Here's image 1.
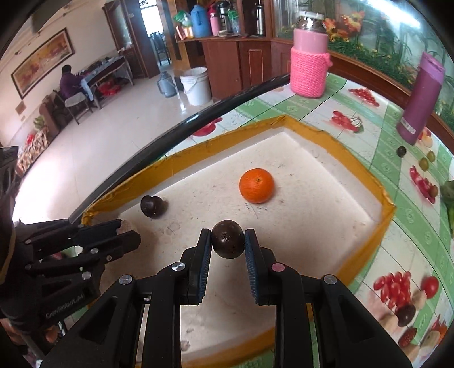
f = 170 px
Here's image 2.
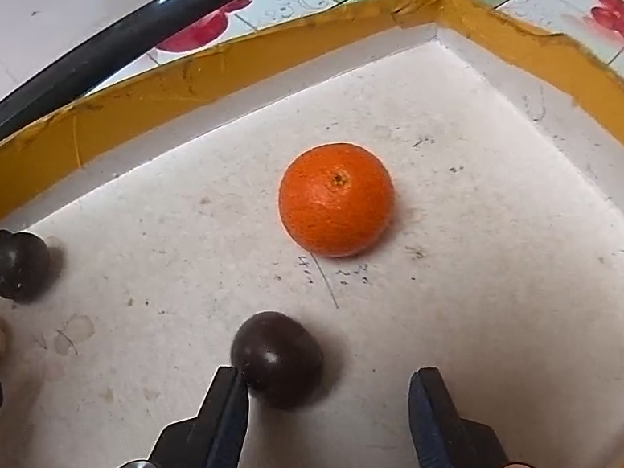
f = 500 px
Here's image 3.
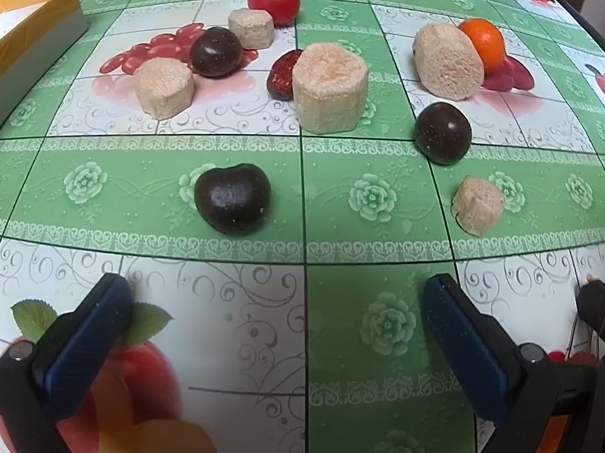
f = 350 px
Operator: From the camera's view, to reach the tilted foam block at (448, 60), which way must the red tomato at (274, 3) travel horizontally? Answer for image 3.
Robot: Right
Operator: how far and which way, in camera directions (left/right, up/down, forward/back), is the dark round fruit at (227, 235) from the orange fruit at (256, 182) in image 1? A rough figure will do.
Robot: 27 millimeters to the left, 37 millimeters down, 51 millimeters back
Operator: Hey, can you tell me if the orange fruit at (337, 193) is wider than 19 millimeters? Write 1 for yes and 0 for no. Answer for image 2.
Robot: 1
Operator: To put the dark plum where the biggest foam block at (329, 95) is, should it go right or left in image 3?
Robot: Right
